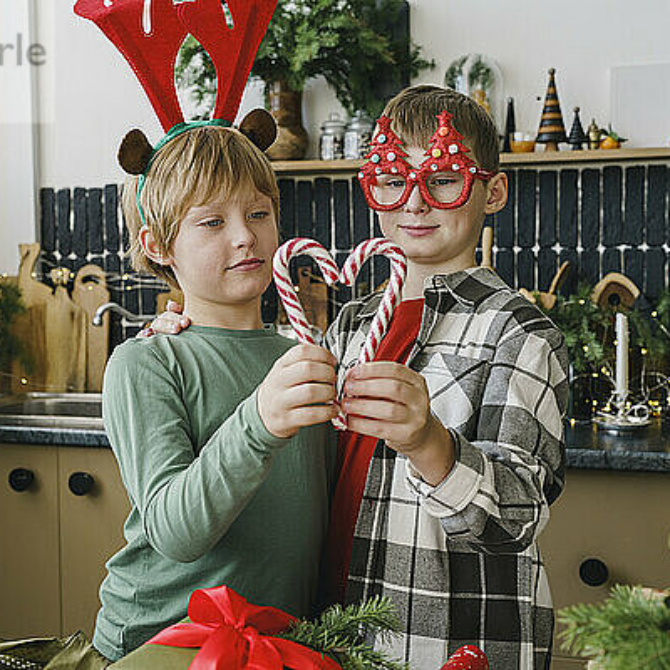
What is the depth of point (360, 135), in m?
2.668
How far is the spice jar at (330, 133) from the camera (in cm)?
270.6
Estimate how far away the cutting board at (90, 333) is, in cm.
294.5
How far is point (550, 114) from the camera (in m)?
2.525
